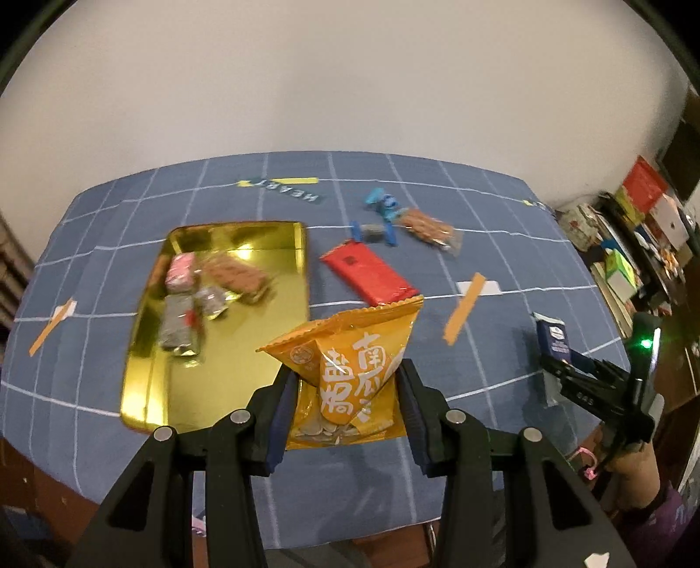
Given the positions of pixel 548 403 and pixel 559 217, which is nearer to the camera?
pixel 548 403

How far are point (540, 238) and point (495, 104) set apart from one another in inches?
12.36

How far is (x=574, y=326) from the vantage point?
33.2 cm

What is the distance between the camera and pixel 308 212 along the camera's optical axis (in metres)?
0.381

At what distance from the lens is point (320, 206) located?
0.391 meters

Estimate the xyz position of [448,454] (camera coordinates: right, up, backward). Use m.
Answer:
(0.028, -0.044, -0.063)

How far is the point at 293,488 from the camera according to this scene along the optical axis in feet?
0.618

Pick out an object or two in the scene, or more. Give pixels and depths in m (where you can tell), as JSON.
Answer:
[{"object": "gold tray", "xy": [279, 332]}, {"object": "orange snack bag", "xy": [350, 372], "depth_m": 0.096}, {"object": "red packet", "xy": [367, 273], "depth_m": 0.313}, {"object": "blue-ended candy", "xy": [374, 231], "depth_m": 0.349}]

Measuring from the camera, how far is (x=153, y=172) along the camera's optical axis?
0.412m

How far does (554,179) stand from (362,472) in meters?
0.890

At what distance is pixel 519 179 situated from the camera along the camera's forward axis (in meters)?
0.582

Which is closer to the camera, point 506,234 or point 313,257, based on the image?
point 313,257

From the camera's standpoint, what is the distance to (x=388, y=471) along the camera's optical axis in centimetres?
20.6

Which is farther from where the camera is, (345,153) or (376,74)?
(345,153)

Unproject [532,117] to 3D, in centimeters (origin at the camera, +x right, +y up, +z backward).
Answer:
(44.6, 43.7, -42.9)

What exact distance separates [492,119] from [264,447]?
0.681 m

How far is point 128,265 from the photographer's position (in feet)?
0.943

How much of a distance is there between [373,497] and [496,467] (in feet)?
0.596
